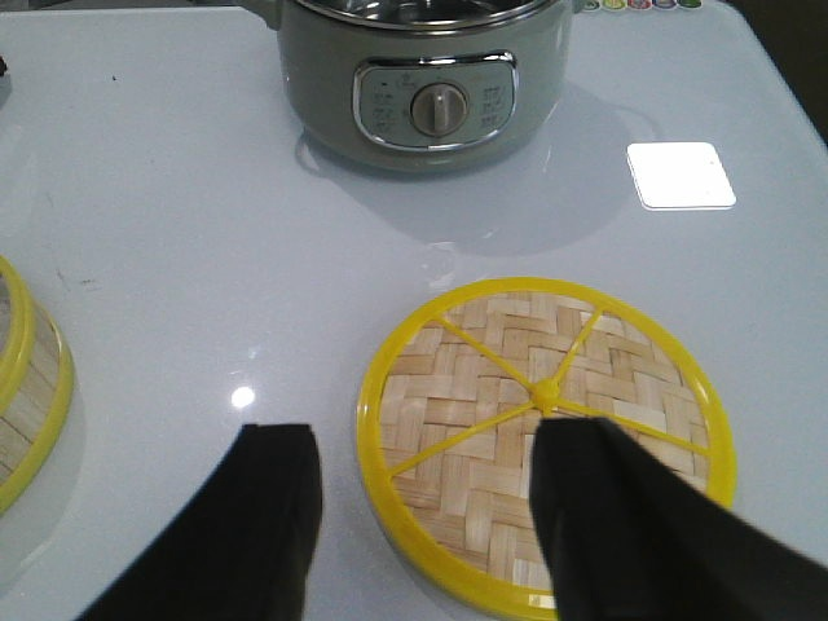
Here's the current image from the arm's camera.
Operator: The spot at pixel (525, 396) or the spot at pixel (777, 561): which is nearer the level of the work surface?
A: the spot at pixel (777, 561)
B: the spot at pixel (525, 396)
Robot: B
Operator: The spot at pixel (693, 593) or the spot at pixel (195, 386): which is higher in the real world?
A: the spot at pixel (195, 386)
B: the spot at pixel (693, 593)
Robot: B
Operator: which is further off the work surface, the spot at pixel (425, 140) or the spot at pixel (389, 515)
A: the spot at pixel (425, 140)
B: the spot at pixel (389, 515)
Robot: A
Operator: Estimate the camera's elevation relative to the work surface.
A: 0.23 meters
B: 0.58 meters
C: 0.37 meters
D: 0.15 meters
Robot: C
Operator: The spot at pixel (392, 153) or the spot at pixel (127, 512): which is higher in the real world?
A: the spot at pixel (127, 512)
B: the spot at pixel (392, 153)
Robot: B
